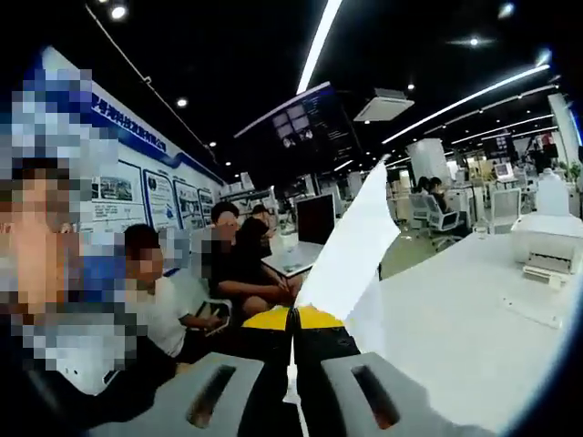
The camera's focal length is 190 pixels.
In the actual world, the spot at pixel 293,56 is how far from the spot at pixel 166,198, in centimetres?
235.9 cm.
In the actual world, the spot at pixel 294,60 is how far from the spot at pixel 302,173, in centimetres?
200.1 cm.
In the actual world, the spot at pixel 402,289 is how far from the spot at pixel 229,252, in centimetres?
109.7 cm.
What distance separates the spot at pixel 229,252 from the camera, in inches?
50.6 in.
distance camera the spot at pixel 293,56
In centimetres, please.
169.0 cm.
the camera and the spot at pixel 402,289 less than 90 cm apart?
Yes.
